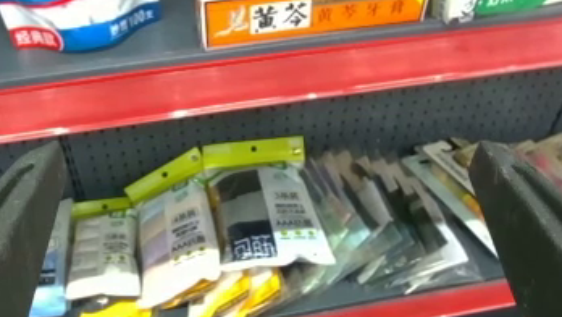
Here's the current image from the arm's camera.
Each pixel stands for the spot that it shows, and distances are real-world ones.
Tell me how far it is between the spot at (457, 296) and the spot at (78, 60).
603 millimetres
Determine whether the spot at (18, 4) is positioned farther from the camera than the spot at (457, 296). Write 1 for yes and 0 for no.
0
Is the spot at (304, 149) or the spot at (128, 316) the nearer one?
The spot at (128, 316)
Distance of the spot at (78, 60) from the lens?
411 millimetres
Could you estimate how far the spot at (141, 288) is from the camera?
712 millimetres
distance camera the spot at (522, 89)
1007 millimetres
